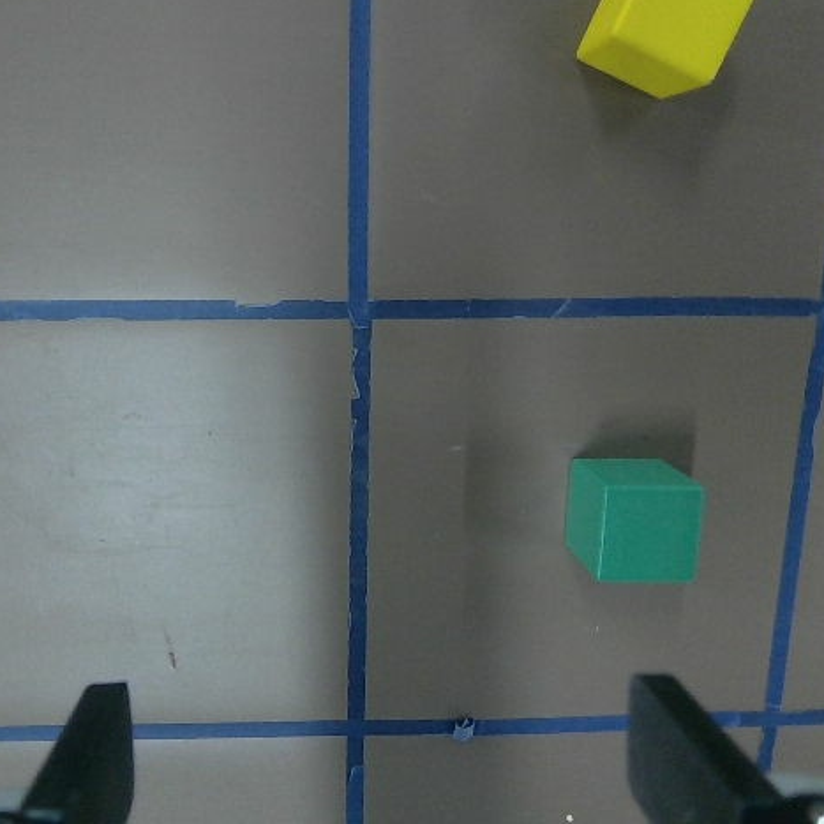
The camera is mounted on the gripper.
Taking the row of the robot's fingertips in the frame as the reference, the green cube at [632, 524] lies above it.
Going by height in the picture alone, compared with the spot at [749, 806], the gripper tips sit higher.
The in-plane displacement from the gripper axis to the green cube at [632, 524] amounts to 0.140 m right and 0.027 m down.
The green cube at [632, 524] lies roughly 0.271 m from the fingertips.
